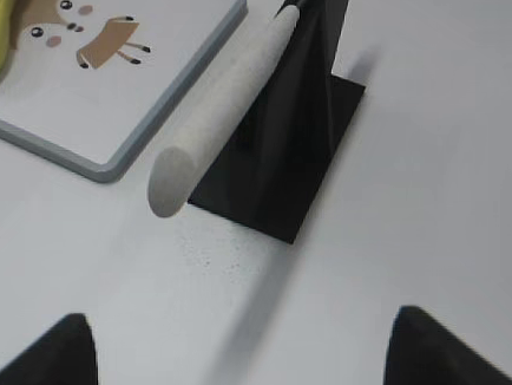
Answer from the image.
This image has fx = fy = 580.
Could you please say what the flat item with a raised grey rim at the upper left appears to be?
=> It appears to be a tray or board with a cartoon animal printed on it.
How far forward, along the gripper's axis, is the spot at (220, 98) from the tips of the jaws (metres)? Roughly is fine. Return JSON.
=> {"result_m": 0.15}
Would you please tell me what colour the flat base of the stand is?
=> The flat base of the stand is black.
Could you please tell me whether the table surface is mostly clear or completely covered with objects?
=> Mostly clear
